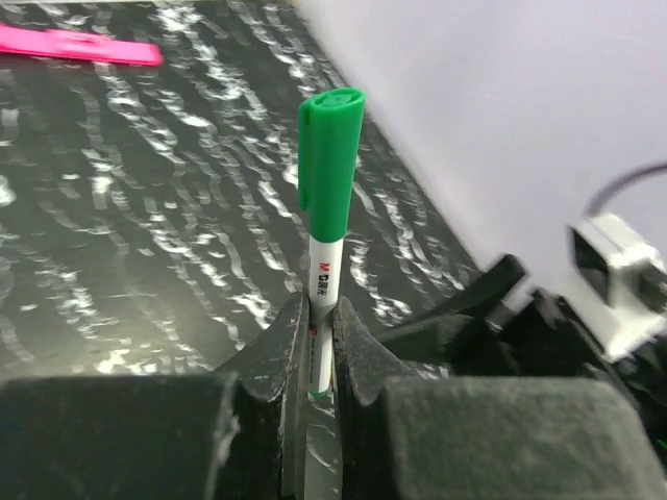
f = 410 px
Of the spot at pixel <59, 181> and the spot at pixel <429, 35>, the one nearer the lens is the spot at pixel <59, 181>.
Between the spot at pixel <478, 352> and the spot at pixel <435, 160>, the one that comes first in depth is the spot at pixel <478, 352>.
The distance from the camera to the spot at pixel <92, 427> comes out to 3.2 cm.
The image puts the spot at pixel <410, 63> at a depth of 66.8 cm.
The spot at pixel <124, 206> lies at roughly 38.8 cm from the camera.
